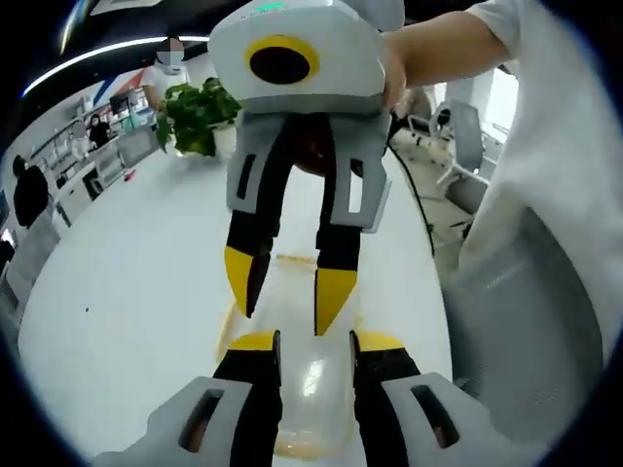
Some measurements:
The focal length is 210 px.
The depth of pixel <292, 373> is 7 inches.
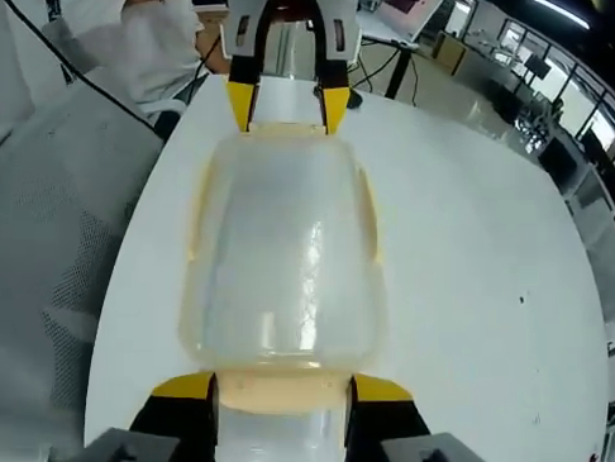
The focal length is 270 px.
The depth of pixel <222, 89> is 19 inches.
